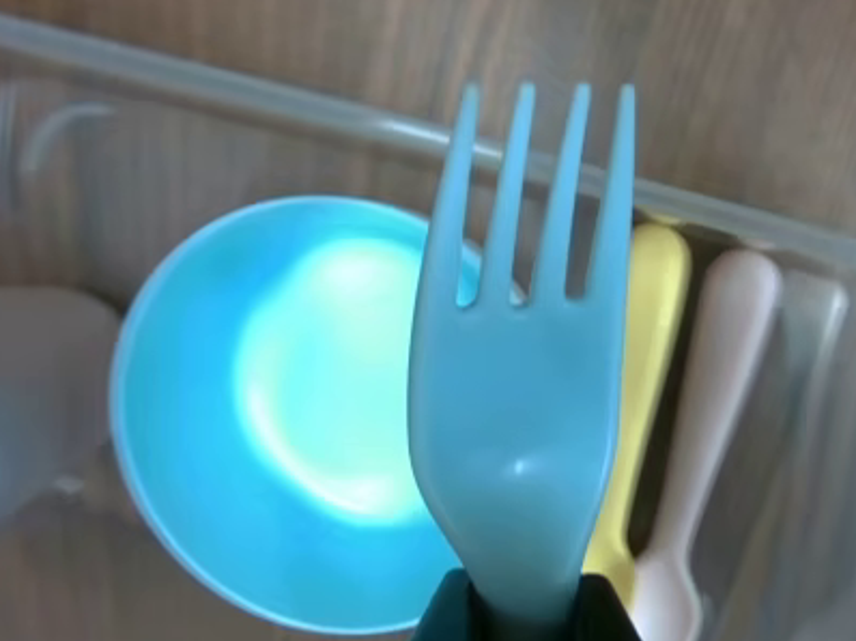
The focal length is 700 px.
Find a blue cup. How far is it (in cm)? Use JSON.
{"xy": [265, 338], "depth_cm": 22.2}
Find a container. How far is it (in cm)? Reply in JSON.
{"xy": [89, 143], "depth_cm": 23.7}
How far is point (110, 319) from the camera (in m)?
0.246
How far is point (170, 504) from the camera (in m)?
0.195
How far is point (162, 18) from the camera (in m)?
0.224
